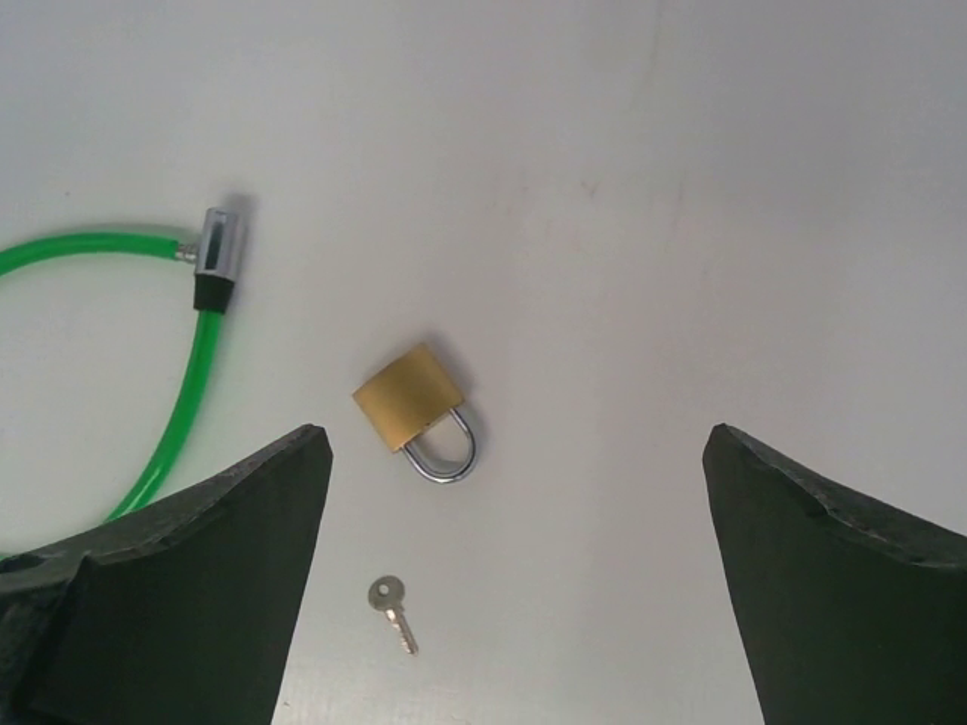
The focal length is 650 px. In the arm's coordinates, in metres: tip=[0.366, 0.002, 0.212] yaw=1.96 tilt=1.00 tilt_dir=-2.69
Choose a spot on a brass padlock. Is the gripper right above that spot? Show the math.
Brass padlock: pixel (410, 393)
Going straight down, the gripper lands at: (554, 435)
Gap right in the image: about -0.076 m
Gap up in the image: about 0.021 m
Image right, in the arm's axes = (cos(yaw), sin(yaw)) = (cos(1.96), sin(1.96)) = (-0.379, 0.925)
Image up, in the arm's axes = (-sin(yaw), cos(yaw)) = (-0.925, -0.379)
Move = gap right * image right + gap up * image up = -0.076 * (-0.379, 0.925) + 0.021 * (-0.925, -0.379) = (0.009, -0.078) m
Goal = tip + move = (0.366, 0.002) + (0.009, -0.078) = (0.375, -0.076) m
Distance to move = sqrt(0.009^2 + (-0.078)^2) = 0.079 m
Lined up (within 0.02 m)? 0.079 >= 0.02, so no
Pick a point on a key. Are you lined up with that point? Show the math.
Key: pixel (389, 588)
Going straight down, the gripper lands at: (554, 435)
Gap right in the image: about -0.090 m
Gap up in the image: about -0.082 m
Image right, in the arm's axes = (cos(yaw), sin(yaw)) = (cos(1.96), sin(1.96)) = (-0.379, 0.925)
Image up, in the arm's axes = (-sin(yaw), cos(yaw)) = (-0.925, -0.379)
Move = gap right * image right + gap up * image up = -0.090 * (-0.379, 0.925) + (-0.082) * (-0.925, -0.379) = (0.110, -0.052) m
Goal = tip + move = (0.366, 0.002) + (0.110, -0.052) = (0.476, -0.050) m
Distance to move = sqrt(0.110^2 + (-0.052)^2) = 0.122 m
Lined up (within 0.02 m)? 0.122 >= 0.02, so no
